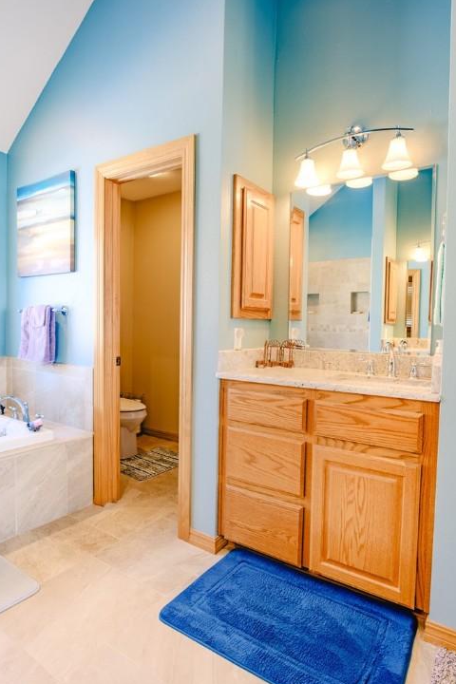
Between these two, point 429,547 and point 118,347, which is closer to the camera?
point 429,547

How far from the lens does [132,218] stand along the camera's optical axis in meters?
4.47

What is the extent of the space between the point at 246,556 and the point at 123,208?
3.67 metres

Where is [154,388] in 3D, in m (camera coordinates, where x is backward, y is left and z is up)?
(-4.34, 0.79, -0.50)

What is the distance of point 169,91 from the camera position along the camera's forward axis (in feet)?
7.35

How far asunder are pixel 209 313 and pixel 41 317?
4.74 ft

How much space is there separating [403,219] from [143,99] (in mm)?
1626

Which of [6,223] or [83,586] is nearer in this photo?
[83,586]

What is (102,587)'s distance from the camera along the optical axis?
1.82m

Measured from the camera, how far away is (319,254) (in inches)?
95.3

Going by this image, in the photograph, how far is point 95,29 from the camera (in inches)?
104

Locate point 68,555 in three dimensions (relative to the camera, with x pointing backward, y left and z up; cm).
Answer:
(-208, 82, -110)

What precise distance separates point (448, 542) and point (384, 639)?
451mm

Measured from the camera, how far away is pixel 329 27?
92.0 inches

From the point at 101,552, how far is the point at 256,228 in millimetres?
1963

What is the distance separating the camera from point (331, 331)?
238 cm

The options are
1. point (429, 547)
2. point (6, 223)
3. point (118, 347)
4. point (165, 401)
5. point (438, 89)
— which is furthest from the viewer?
point (165, 401)

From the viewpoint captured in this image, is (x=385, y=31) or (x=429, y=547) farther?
(x=385, y=31)

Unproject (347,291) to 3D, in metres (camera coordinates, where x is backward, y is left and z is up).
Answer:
(-2.33, -0.69, 0.29)

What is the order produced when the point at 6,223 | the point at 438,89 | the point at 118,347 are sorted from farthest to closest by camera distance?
1. the point at 6,223
2. the point at 118,347
3. the point at 438,89

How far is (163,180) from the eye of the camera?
374 centimetres

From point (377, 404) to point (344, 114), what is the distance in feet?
5.48

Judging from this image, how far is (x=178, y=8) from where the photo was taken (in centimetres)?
221
